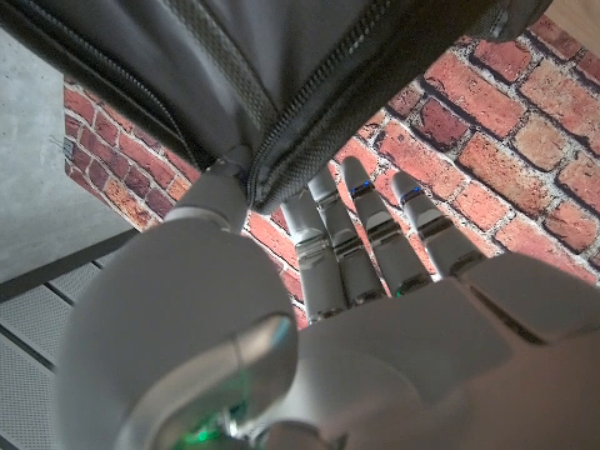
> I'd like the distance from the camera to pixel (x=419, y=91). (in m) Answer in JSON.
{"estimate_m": 0.495}
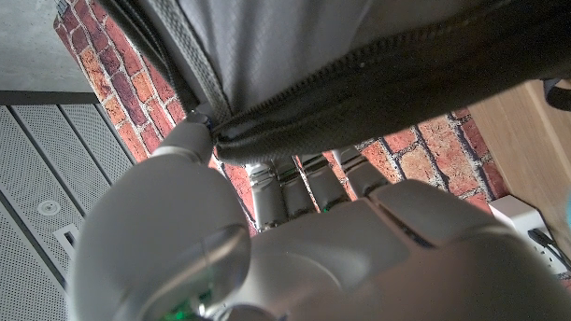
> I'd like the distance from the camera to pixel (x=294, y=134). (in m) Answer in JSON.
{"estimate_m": 0.090}
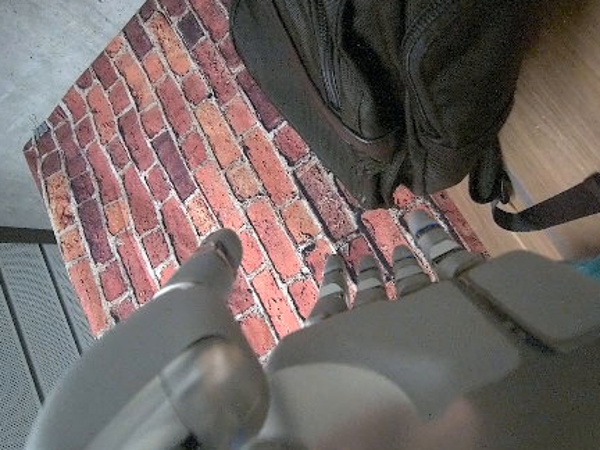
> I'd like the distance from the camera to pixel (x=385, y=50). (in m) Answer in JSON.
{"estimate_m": 0.155}
